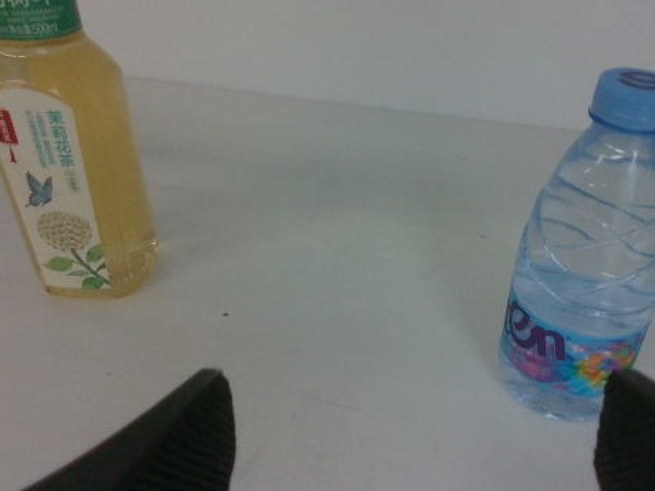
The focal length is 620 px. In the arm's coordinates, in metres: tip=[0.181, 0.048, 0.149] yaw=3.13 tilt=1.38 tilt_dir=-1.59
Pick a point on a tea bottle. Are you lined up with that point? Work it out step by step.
Tea bottle: at (67, 152)
Spot straight below the gripper: below the image
Error right in the image ≈ -0.161 m
Error up in the image ≈ 0.196 m
Image right, in the arm's axes = (cos(yaw), sin(yaw)) = (cos(3.13), sin(3.13)) = (-1.000, 0.012)
Image up, in the arm's axes = (-sin(yaw), cos(yaw)) = (-0.012, -1.000)
Move = error right × image right + error up × image up = -0.161 × (-1.000, 0.012) + 0.196 × (-0.012, -1.000) = (0.159, -0.198) m
Target = tip + move = (0.181, 0.048) + (0.159, -0.198) = (0.340, -0.150) m
Length of the move = √(0.159² + (-0.198)²) = 0.254 m
Lined up (within 0.02 m)? 0.254 ≥ 0.02, so no
